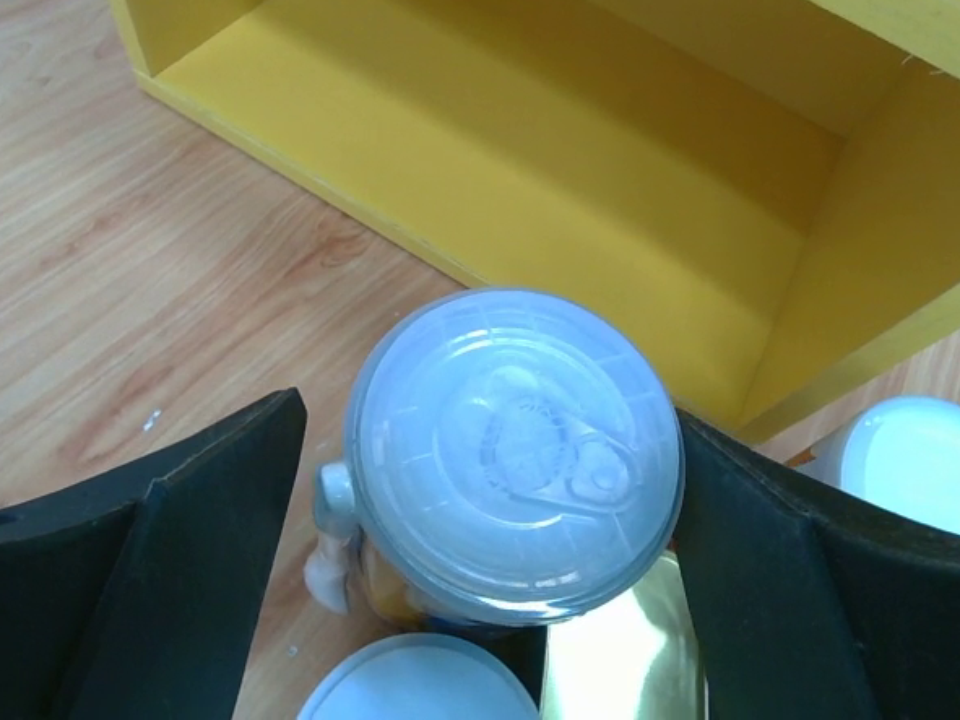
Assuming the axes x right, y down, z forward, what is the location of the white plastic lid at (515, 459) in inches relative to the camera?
0.2, 0.9, 4.5
